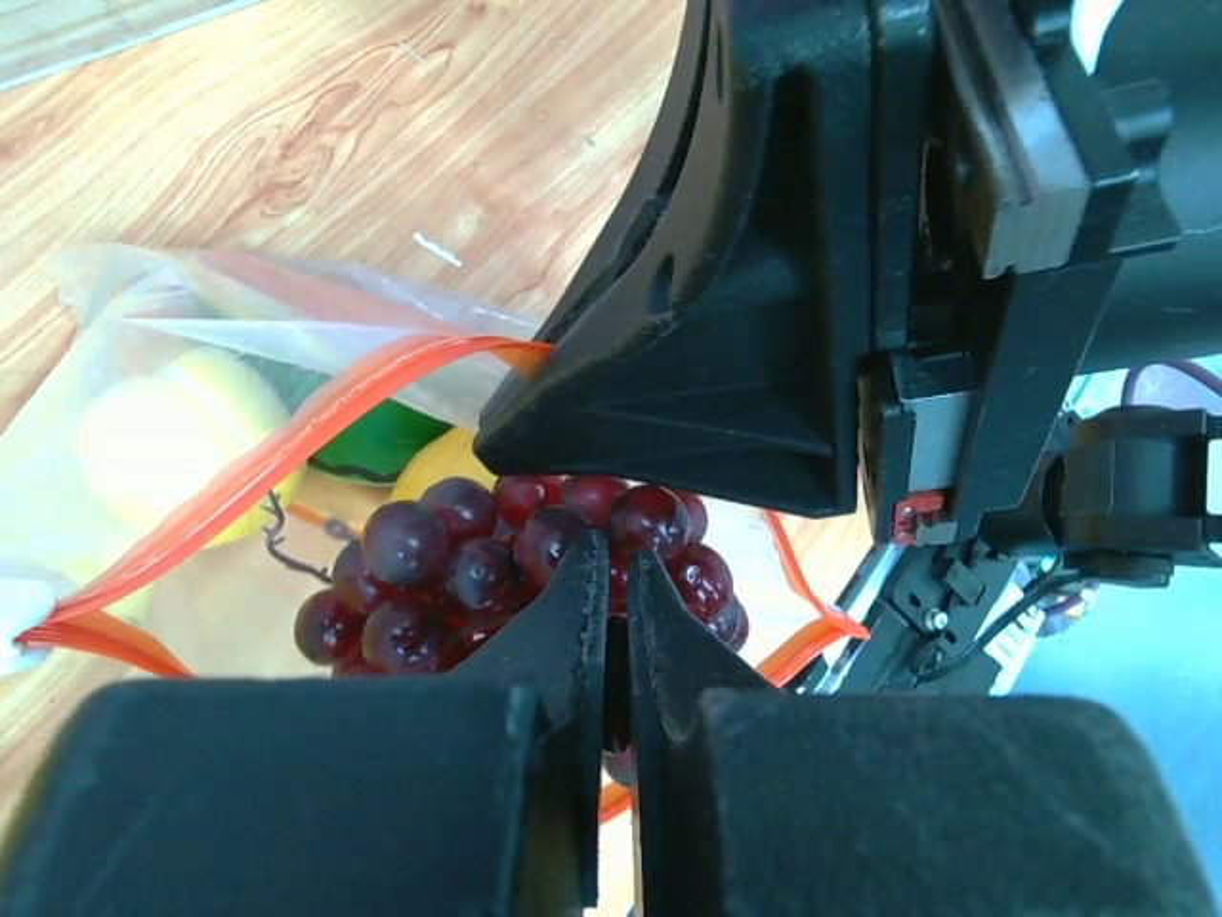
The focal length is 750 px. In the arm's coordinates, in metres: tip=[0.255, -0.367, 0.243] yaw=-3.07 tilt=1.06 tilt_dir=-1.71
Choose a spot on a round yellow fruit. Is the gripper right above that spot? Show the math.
Round yellow fruit: pixel (159, 434)
Going straight down, the gripper lands at: (462, 566)
Offset right in the picture ≈ -0.109 m
Offset up in the picture ≈ 0.036 m
Picture right, in the arm's axes = (cos(yaw), sin(yaw)) = (cos(-3.07), sin(-3.07)) = (-0.997, -0.072)
Picture up, in the arm's axes = (-sin(yaw), cos(yaw)) = (0.072, -0.997)
Move = offset right × picture right + offset up × picture up = -0.109 × (-0.997, -0.072) + 0.036 × (0.072, -0.997) = (0.111, -0.028) m
New position = tip + move = (0.255, -0.367) + (0.111, -0.028) = (0.366, -0.395) m
Distance to move = √(0.111² + (-0.028)²) = 0.114 m
Lined up (within 0.02 m)? 0.114 ≥ 0.02, so no
